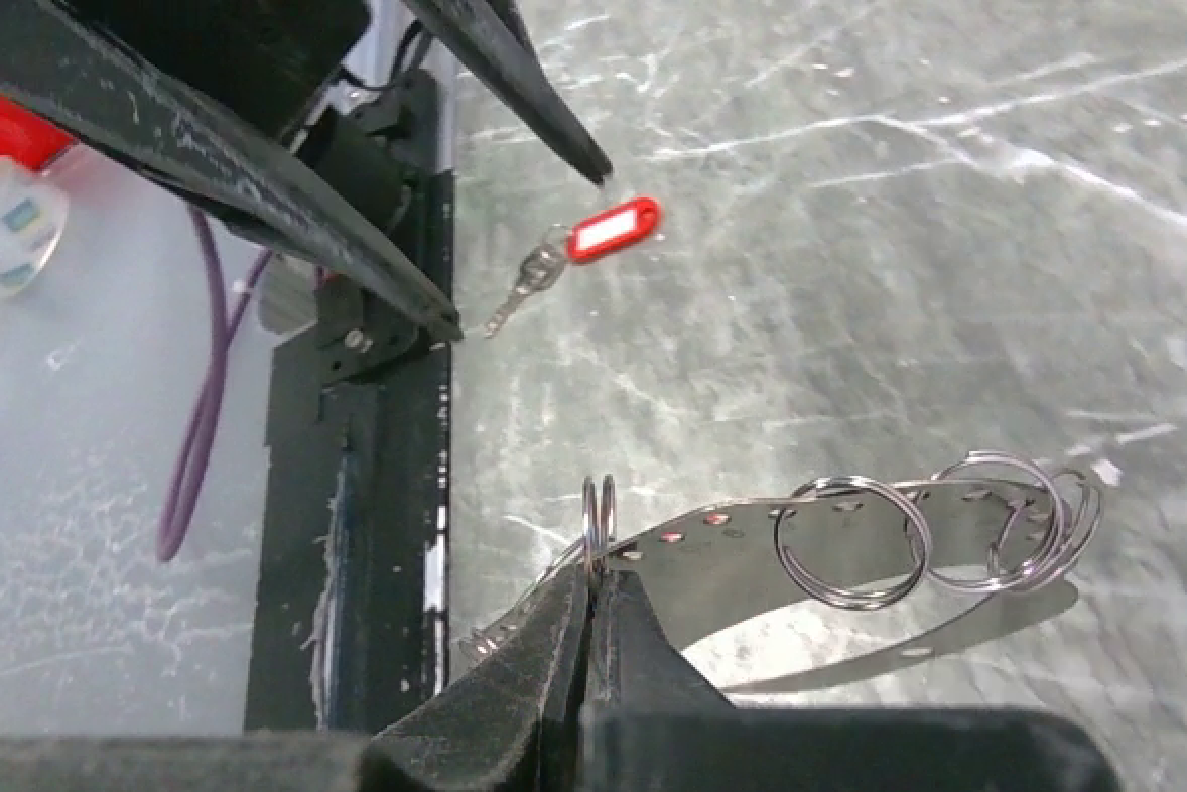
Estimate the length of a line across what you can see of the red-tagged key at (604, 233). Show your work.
Actual size ≈ 4.6 cm
Opposite edges: (567, 249), (658, 210)
Size in the image = sqrt((658 - 567)^2 + (249 - 210)^2) = 99 px
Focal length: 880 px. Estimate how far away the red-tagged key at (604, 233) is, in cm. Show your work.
Distance = focal length * actual size / size in the image = 880 * 4.6 / 99 = 40.9 cm
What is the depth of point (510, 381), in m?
0.402
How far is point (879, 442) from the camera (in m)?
0.302
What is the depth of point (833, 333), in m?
0.327
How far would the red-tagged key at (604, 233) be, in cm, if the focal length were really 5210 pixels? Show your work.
Distance = focal length * actual size / size in the image = 5210 * 4.6 / 99 = 242.1 cm
